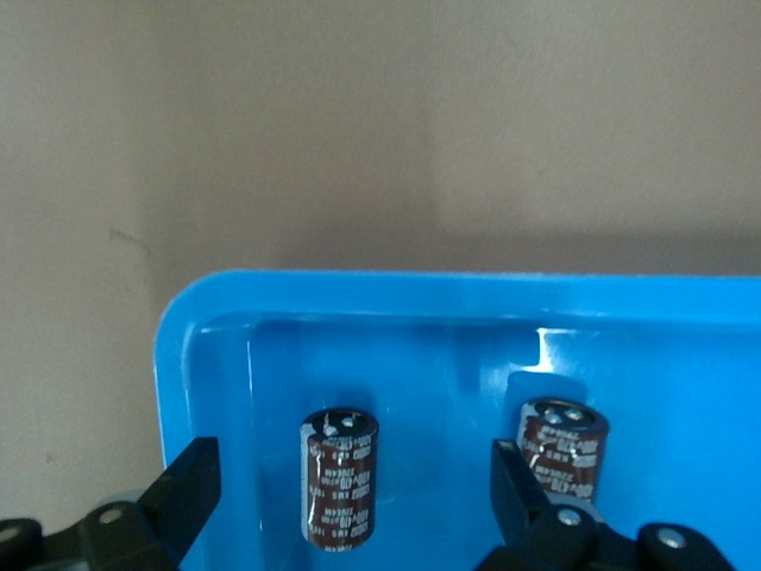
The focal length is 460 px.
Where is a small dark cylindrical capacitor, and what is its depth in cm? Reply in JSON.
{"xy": [339, 437], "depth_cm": 16.7}
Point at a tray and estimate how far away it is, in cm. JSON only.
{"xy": [442, 353], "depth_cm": 18.2}
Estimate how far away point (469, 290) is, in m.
0.146
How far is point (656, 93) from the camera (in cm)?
15.6
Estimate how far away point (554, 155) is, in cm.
16.5
